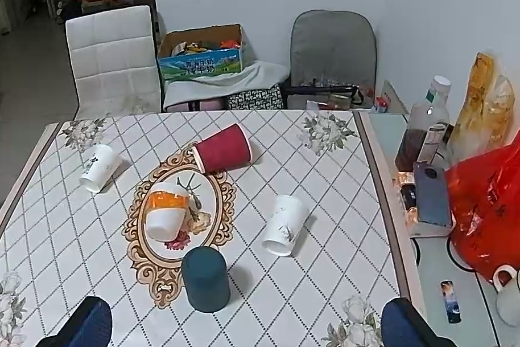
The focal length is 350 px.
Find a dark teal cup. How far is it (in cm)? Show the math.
Location: (206, 278)
Opposite edges: (184, 285), (229, 274)
Apparent size = √((229 - 184)² + (285 - 274)²) = 46 px
Physical size ≈ 6.6 cm
Distance from the camera = focal length · physical size / apparent size = 350 · 6.6 / 46 = 50.2 cm
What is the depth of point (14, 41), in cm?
343.6
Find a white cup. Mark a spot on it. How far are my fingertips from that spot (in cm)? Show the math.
Where the fingertips would meet: pixel (247, 299), depth ≈ 12.9 cm
White cup: pixel (285, 226), depth ≈ 58.8 cm
Forward = object depth - fingertip depth = 58.8 - 12.9 = 45.9 cm
Right of the fingertips ≈ 6.7 cm
Down from the fingertips ≈ 0.4 cm
Total distance = √(forward² + right² + down²) = √(45.9² + 6.7² + 0.4²) = 46.4 cm
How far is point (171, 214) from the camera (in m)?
0.606
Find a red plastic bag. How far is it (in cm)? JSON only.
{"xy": [501, 198], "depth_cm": 49.7}
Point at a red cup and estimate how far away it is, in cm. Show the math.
Location: (222, 152)
Opposite edges: (202, 163), (248, 141)
Apparent size = √((248 - 202)² + (163 - 141)²) = 51 px
Physical size ≈ 10.5 cm
Distance from the camera = focal length · physical size / apparent size = 350 · 10.5 / 51 = 72.1 cm
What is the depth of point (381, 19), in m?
1.320
